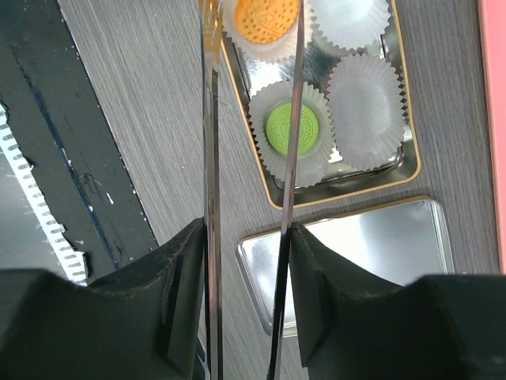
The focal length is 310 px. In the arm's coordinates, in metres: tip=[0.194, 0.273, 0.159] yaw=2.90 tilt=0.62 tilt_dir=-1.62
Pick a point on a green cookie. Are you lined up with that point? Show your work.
Green cookie: pixel (279, 129)
Spot straight below the gripper: (269, 174)
Gap right in the image ≈ 0.007 m
Gap up in the image ≈ 0.036 m
Image right, in the arm's axes = (cos(yaw), sin(yaw)) = (cos(2.90), sin(2.90)) = (-0.971, 0.239)
Image up, in the arm's axes = (-sin(yaw), cos(yaw)) = (-0.239, -0.971)
Move = gap right * image right + gap up * image up = 0.007 * (-0.971, 0.239) + 0.036 * (-0.239, -0.971) = (-0.015, -0.033) m
New position = tip + move = (0.194, 0.273) + (-0.015, -0.033) = (0.179, 0.240) m
Distance to move = sqrt((-0.015)^2 + (-0.033)^2) = 0.036 m
Lined up (within 0.02 m)? 0.036 >= 0.02, so no
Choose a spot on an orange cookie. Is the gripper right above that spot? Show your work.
Orange cookie: pixel (266, 19)
Spot straight below the gripper: (269, 174)
Gap right in the image ≈ -0.005 m
Gap up in the image ≈ 0.119 m
Image right, in the arm's axes = (cos(yaw), sin(yaw)) = (cos(2.90), sin(2.90)) = (-0.971, 0.239)
Image up, in the arm's axes = (-sin(yaw), cos(yaw)) = (-0.239, -0.971)
Move = gap right * image right + gap up * image up = -0.005 * (-0.971, 0.239) + 0.119 * (-0.239, -0.971) = (-0.024, -0.117) m
New position = tip + move = (0.194, 0.273) + (-0.024, -0.117) = (0.170, 0.156) m
Distance to move = sqrt((-0.024)^2 + (-0.117)^2) = 0.119 m
Lined up (within 0.02 m)? 0.119 >= 0.02, so no
